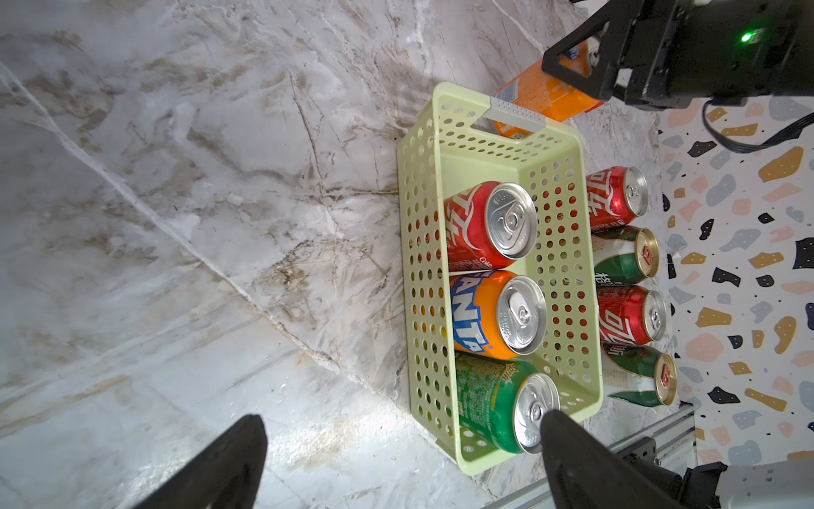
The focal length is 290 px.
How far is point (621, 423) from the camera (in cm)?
49.1
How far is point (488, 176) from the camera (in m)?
0.365
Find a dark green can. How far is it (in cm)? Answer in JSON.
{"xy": [507, 395], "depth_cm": 20.7}
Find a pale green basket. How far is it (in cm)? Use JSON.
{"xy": [450, 156], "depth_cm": 33.3}
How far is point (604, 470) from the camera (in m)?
0.068
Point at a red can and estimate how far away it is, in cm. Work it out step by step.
Pixel: (617, 186)
Edges: (588, 202), (647, 192)
Size in pixels = sqrt((647 - 588)^2 + (202 - 192)^2) = 60 px
Physical size: about 6.6 cm
Distance from the camera = focal length * physical size / size in pixels = 290 * 6.6 / 60 = 31.9 cm
